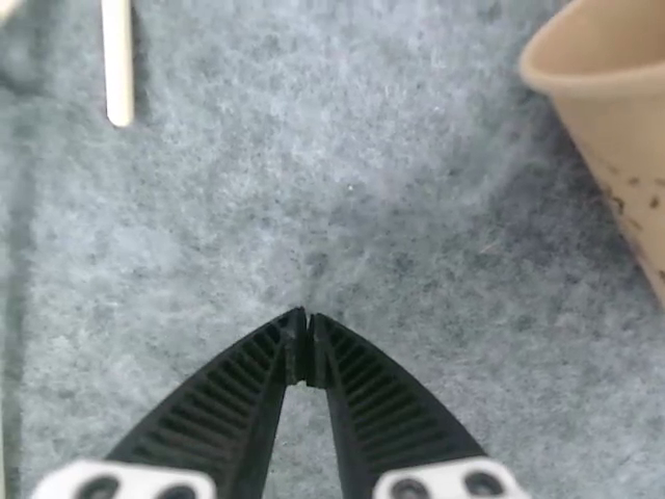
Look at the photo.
How far is pixel column 623, row 278 from pixel column 489, row 299?
[1] 5 centimeters
[2] 4 centimeters
[3] 8 centimeters
Answer: 2
Depth to pixel column 491, row 141, please.
[1] 23 centimeters
[2] 46 centimeters
[3] 12 centimeters
[4] 90 centimeters
Answer: 3
how far between pixel column 56, row 244 and pixel column 590, row 426
[1] 16 centimeters
[2] 26 centimeters
[3] 42 centimeters
[4] 69 centimeters
Answer: 1
Tell me the distance from the camera to pixel column 489, row 299.
[1] 7 centimeters
[2] 23 centimeters
[3] 13 centimeters
Answer: 3
Tell me the distance from the viewpoint to pixel column 213, row 137.
[1] 12 centimeters
[2] 7 centimeters
[3] 20 centimeters
[4] 4 centimeters
Answer: 1
